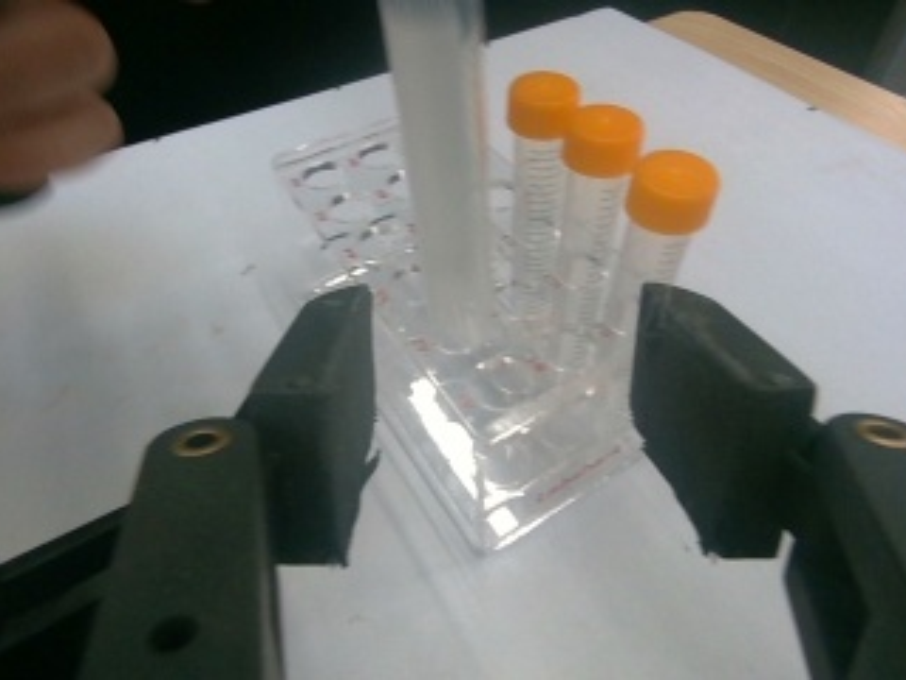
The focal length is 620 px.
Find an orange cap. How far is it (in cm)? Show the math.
Position in the image: (675, 177)
Edge pixels: (633, 182), (713, 202)
Size in pixels = sqrt((713 - 633)^2 + (202 - 182)^2) = 82 px
Real size ≈ 1.9 cm
Depth = focal length * real size / size in pixels = 620 * 1.9 / 82 = 14.4 cm
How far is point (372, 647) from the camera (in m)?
0.19
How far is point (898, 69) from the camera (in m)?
1.38
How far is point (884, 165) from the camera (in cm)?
35.3
